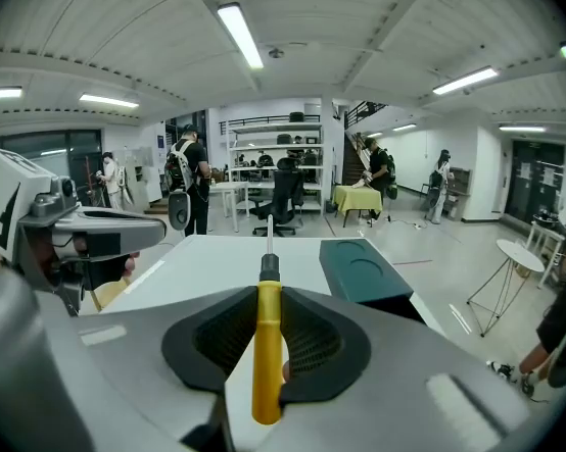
**Question:** Work out how much farther the point at 141,161 lies from the camera than the point at 296,202 does. Use m.
**Answer:** 0.73 meters

**Question:** Need to know the nearer one: the point at 137,300 or the point at 237,207.
**Answer:** The point at 137,300

**Question:** i need the depth for the point at 151,131
Use m.
**Answer:** 3.37 meters

**Question:** Let me know the depth of the point at 359,223. Use m.
**Answer:** 2.79 meters

